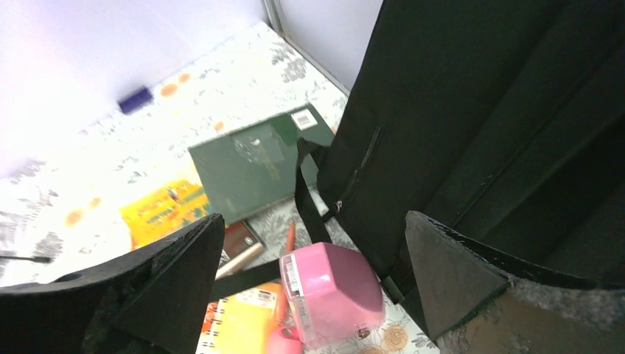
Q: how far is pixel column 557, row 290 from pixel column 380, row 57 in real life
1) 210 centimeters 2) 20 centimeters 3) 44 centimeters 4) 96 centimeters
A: 2
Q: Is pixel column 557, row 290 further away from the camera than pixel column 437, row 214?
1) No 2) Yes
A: 1
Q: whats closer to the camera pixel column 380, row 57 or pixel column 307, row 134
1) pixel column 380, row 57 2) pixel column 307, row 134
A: 1
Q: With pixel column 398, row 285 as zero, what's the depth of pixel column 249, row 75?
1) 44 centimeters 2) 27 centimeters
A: 2
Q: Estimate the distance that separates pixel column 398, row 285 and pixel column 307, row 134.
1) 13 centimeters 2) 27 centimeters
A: 2
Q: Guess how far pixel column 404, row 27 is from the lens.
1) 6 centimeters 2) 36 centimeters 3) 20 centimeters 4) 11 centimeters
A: 3
